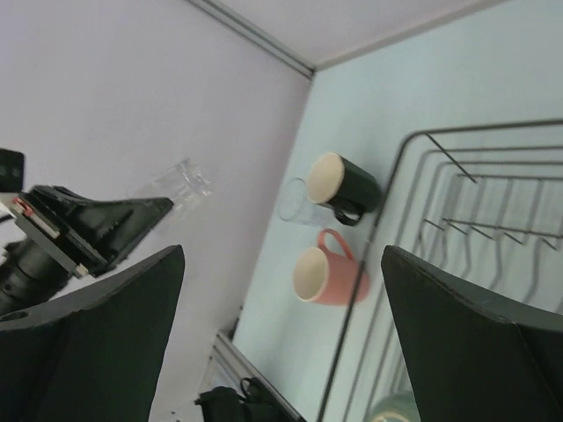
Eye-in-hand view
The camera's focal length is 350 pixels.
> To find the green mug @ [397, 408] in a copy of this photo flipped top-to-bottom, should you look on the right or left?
right
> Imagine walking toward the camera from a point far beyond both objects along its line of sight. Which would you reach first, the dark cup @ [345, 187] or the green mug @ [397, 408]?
the dark cup
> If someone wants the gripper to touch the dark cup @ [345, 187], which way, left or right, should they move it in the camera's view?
right
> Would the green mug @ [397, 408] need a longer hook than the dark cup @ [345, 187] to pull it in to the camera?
no
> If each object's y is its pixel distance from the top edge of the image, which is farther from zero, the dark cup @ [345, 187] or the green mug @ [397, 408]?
the green mug
